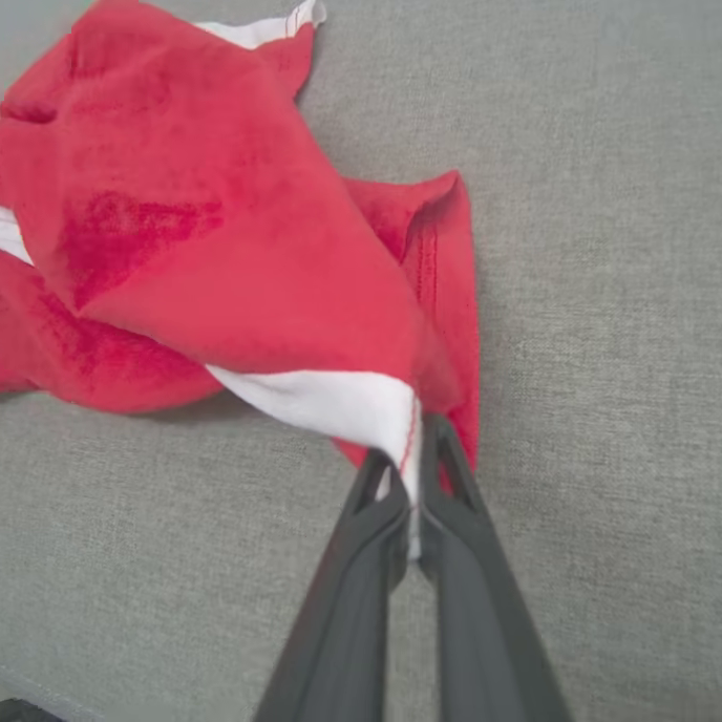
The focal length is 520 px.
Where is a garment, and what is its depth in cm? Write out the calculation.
Pixel: (176, 240)
Endpoints: (141, 411), (203, 27)
Apparent size = √((203 − 141)² + (411 − 27)²) = 389 px
Physical size ≈ 13.7 cm
Depth = focal length × physical size / apparent size = 520 × 13.7 / 389 = 18.3 cm
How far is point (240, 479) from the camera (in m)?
0.172
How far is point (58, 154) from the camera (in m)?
0.182
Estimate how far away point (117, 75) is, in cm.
18.5
